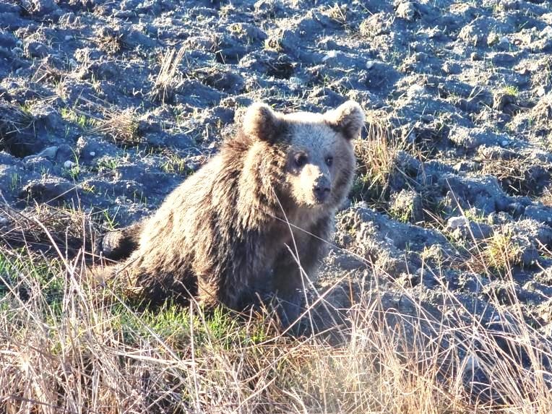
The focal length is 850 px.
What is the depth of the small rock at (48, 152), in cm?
639.5
